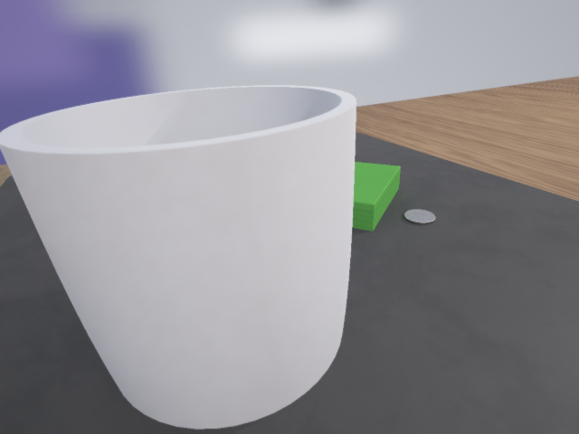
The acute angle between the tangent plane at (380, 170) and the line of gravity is 90°.
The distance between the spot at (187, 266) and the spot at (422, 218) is 18 centimetres.
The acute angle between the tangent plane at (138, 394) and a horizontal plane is 85°.
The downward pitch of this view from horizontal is 27°.
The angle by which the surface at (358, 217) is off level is 90°.
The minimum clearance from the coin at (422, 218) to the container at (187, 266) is 8 centimetres.
